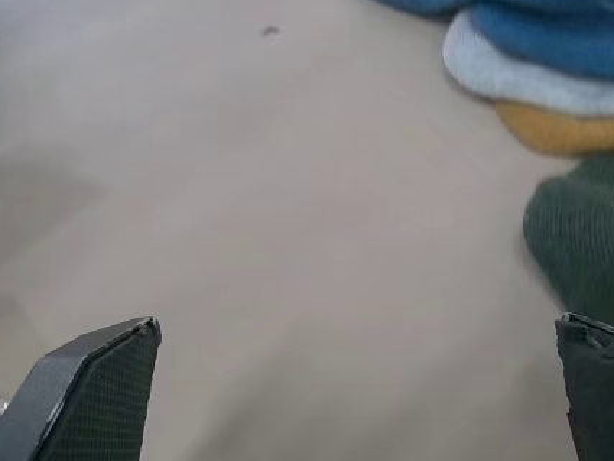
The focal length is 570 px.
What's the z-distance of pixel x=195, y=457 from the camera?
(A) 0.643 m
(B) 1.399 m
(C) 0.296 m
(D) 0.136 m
(D) 0.136 m
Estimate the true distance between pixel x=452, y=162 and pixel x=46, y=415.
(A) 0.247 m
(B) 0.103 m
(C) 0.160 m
(C) 0.160 m
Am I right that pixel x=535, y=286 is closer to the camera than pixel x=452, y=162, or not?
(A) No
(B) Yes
(B) Yes
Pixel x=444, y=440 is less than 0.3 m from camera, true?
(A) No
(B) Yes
(B) Yes
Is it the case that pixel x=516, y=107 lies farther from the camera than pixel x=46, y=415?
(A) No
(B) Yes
(B) Yes
